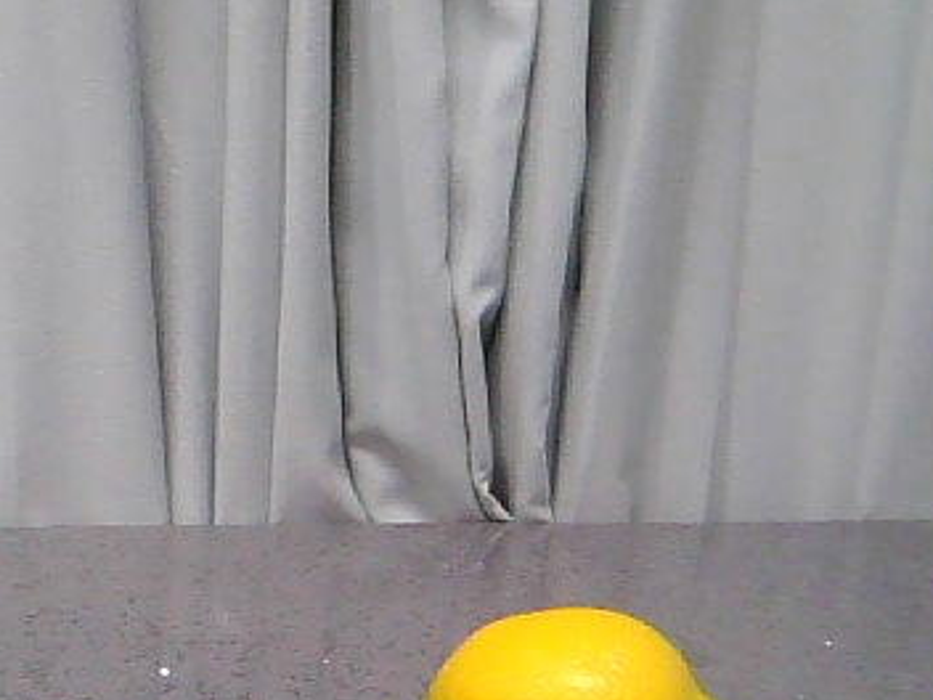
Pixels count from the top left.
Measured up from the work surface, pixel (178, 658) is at 0.0 centimeters.
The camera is 23.6 centimeters above the work surface.
